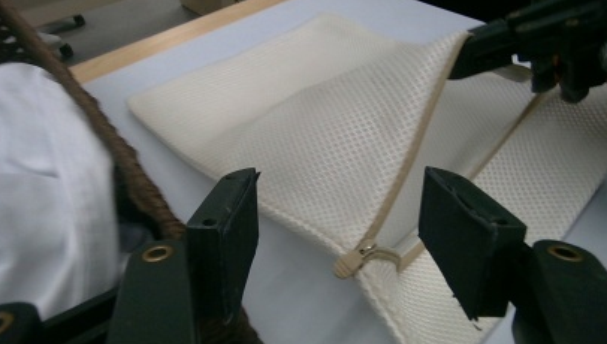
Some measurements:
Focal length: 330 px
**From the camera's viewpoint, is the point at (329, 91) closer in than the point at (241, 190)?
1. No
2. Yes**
1

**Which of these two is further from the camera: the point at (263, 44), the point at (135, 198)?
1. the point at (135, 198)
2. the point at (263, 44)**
2

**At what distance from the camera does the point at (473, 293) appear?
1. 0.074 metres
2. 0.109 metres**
1

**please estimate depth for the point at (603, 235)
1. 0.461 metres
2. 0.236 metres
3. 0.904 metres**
2

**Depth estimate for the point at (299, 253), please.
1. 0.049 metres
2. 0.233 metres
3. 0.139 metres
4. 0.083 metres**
2

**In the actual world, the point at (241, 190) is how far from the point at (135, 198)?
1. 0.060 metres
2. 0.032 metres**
1

